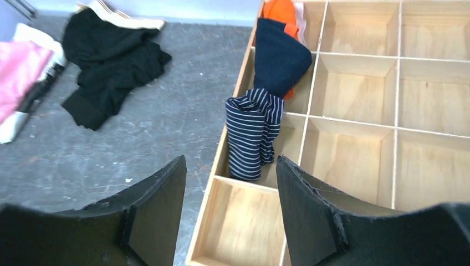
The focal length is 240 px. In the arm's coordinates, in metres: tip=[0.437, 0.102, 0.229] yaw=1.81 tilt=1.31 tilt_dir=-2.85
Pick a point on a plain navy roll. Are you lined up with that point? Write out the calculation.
Plain navy roll: at (282, 56)
Spot straight below the gripper: (262, 204)
Offset right in the image ≈ 0.044 m
Offset up in the image ≈ 0.195 m
Image right, in the arm's axes = (cos(yaw), sin(yaw)) = (cos(1.81), sin(1.81)) = (-0.237, 0.972)
Image up, in the arm's axes = (-sin(yaw), cos(yaw)) = (-0.972, -0.237)
Move = offset right * image right + offset up * image up = 0.044 * (-0.237, 0.972) + 0.195 * (-0.972, -0.237) = (-0.200, -0.003) m
Target = tip + move = (0.437, 0.102) + (-0.200, -0.003) = (0.237, 0.099) m
Distance to move = sqrt((-0.200)^2 + (-0.003)^2) = 0.200 m
Lined up (within 0.02 m)? 0.200 >= 0.02, so no
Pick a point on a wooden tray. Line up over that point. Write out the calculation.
Wooden tray: at (374, 134)
Spot straight below the gripper: (262, 204)
Offset right in the image ≈ 0.159 m
Offset up in the image ≈ 0.085 m
Image right, in the arm's axes = (cos(yaw), sin(yaw)) = (cos(1.81), sin(1.81)) = (-0.237, 0.972)
Image up, in the arm's axes = (-sin(yaw), cos(yaw)) = (-0.972, -0.237)
Move = offset right * image right + offset up * image up = 0.159 * (-0.237, 0.972) + 0.085 * (-0.972, -0.237) = (-0.120, 0.134) m
Target = tip + move = (0.437, 0.102) + (-0.120, 0.134) = (0.317, 0.236) m
Distance to move = sqrt((-0.120)^2 + 0.134^2) = 0.180 m
Already lined up (within 0.02 m)? 0.180 >= 0.02, so no
